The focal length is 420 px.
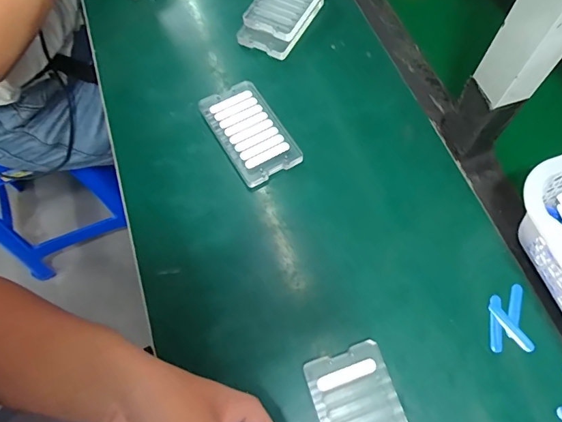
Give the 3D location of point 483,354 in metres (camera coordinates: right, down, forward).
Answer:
(0.183, 0.129, 0.366)

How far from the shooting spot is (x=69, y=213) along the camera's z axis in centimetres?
129.6

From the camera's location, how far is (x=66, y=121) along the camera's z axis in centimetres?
73.6

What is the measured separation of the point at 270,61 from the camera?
513mm

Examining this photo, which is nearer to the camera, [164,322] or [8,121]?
[164,322]

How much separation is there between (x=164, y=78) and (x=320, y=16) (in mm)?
222

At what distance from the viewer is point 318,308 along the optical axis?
383mm

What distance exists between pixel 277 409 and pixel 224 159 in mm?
245

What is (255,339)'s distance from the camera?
372 mm

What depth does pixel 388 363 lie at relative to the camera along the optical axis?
363 millimetres

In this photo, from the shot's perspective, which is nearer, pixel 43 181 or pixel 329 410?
pixel 329 410

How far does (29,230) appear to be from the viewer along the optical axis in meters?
1.281

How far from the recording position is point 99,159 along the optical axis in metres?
0.817

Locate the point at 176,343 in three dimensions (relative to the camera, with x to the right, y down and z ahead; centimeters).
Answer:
(-8.8, 11.3, 37.2)

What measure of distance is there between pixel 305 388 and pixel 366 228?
162 mm

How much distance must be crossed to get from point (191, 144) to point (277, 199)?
11.4 centimetres

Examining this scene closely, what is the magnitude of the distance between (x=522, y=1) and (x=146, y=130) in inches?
15.04

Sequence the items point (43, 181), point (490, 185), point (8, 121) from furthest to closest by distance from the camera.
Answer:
1. point (43, 181)
2. point (8, 121)
3. point (490, 185)

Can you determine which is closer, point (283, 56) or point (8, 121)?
point (283, 56)

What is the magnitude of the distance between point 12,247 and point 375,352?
944mm

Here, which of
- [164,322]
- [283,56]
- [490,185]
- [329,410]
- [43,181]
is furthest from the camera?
[43,181]

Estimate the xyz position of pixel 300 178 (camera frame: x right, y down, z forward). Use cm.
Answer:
(2.2, -3.5, 44.3)

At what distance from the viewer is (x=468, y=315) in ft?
1.245
